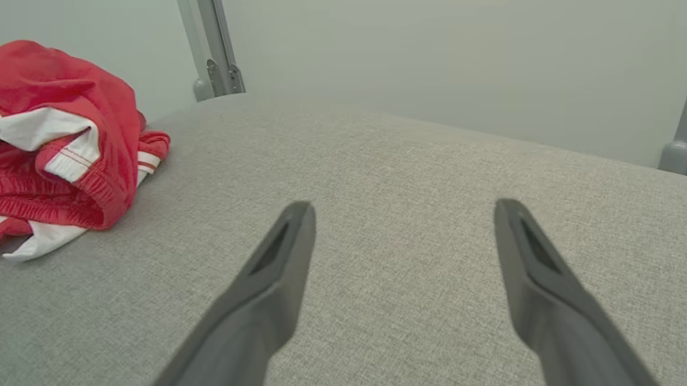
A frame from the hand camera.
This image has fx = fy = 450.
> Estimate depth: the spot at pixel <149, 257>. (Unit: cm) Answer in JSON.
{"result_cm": 34}
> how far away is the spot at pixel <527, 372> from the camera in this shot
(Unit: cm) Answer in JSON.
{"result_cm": 22}
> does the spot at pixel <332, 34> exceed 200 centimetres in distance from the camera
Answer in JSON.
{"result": false}
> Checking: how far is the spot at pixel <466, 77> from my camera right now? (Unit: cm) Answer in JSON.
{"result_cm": 80}
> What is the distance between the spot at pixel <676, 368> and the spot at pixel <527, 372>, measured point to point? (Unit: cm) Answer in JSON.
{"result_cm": 7}
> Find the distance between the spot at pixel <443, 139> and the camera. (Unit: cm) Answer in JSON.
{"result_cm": 45}
